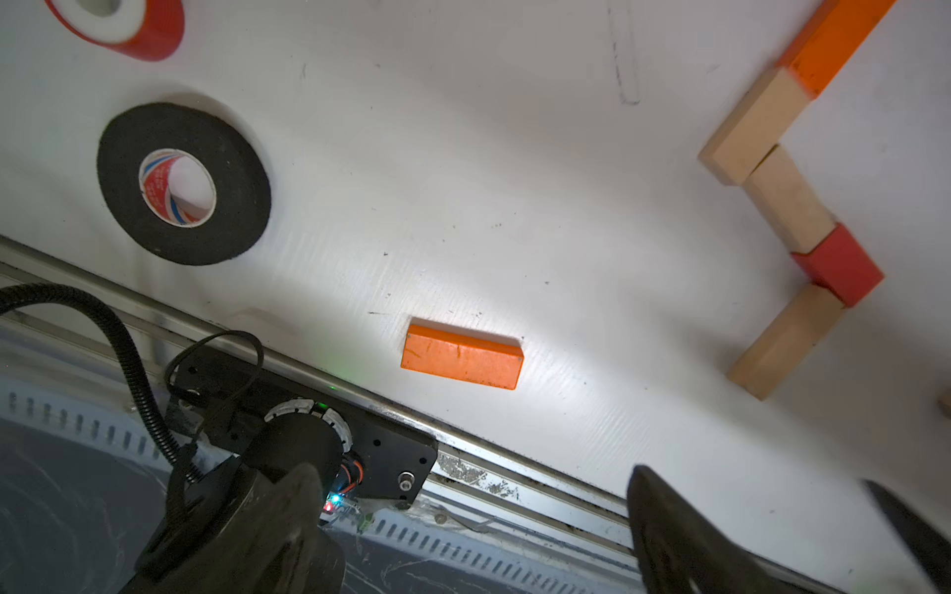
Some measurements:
Is the gap between the fingertips and the red block seen at (837, 265) smaller than 40 cm?
A: No
B: Yes
B
Is the gap between the fingertips and the red-and-white roll seen at (140, 27) smaller than 58 cm?
A: Yes
B: No
A
Is the gap between the fingertips and the beige block seen at (770, 106) smaller than 10 cm?
A: No
B: Yes
A
Is the gap between the fingertips and the orange leg block seen at (444, 353) smaller than 30 cm?
A: Yes
B: No
A
Is the gap between the fingertips and the black tape roll seen at (146, 139) smaller than 50 cm?
A: Yes
B: No
A
